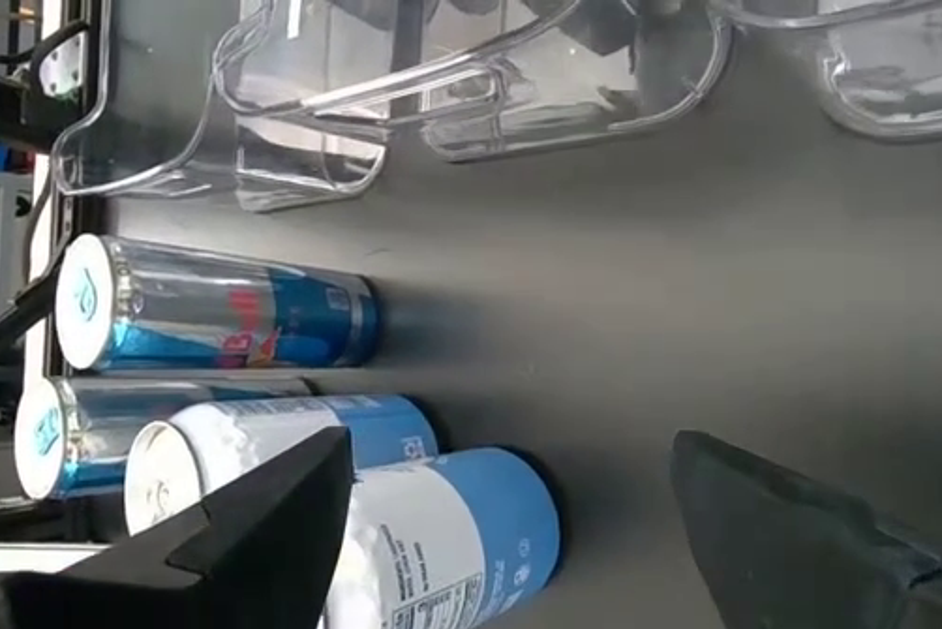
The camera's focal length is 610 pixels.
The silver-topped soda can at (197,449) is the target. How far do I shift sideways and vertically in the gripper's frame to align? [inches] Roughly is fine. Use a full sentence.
Aligning the claw with the silver-topped soda can at (197,449) in the gripper frame takes 4in to the left and 2in down.
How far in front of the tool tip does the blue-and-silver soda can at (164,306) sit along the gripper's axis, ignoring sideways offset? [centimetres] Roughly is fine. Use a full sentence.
Depth-wise, along the approach, the blue-and-silver soda can at (164,306) lies in front of the fingers by 13cm.
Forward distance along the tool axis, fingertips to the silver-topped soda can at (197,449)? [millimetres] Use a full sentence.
The forward distance from the fingertips along the tool axis to the silver-topped soda can at (197,449) is 91mm.
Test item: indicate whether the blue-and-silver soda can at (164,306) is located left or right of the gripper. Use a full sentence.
Relative to the end effector, the blue-and-silver soda can at (164,306) falls on the left.
